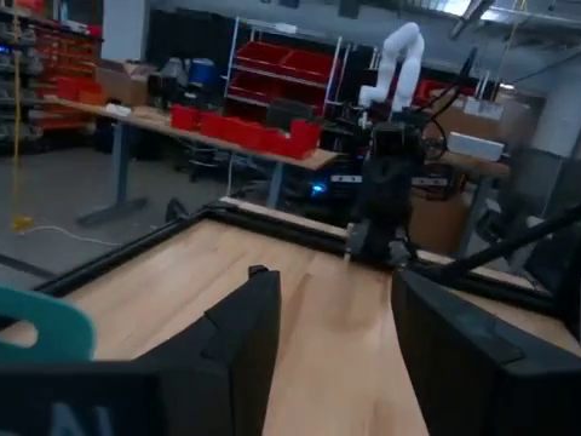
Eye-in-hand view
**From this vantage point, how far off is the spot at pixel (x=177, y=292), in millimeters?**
554

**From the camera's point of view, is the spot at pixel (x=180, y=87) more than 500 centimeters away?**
no

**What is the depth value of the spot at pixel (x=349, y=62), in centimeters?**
433.6

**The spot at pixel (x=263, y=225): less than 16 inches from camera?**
no

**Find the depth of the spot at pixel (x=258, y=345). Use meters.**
0.075

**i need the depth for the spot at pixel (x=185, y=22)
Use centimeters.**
480.6

